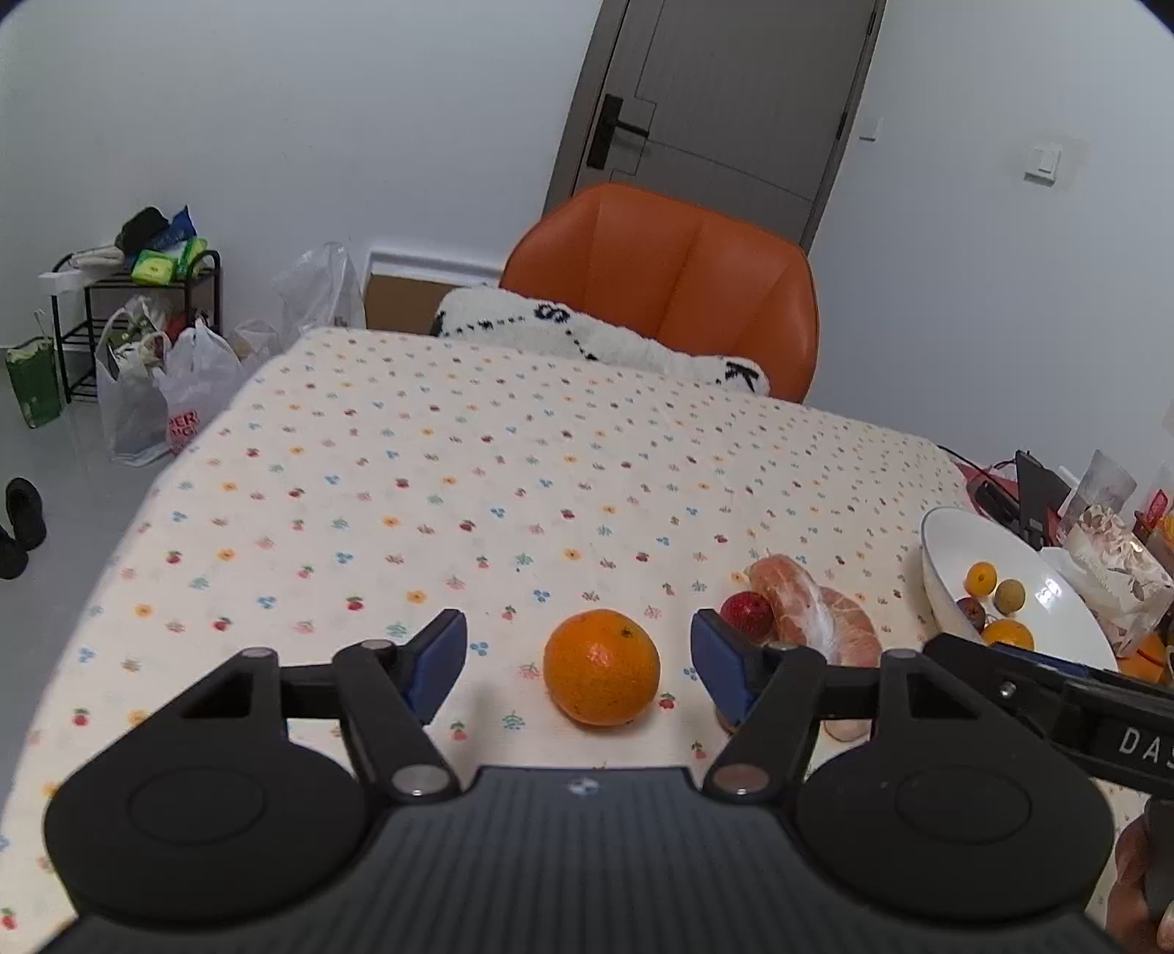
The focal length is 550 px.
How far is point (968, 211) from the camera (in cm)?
95.3
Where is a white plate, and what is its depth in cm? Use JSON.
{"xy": [955, 538], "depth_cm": 33.4}
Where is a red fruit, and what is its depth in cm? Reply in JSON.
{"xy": [748, 610], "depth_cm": 23.5}
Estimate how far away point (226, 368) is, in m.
1.14
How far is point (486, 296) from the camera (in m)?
0.73
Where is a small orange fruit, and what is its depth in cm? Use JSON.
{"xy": [601, 664], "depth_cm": 17.6}
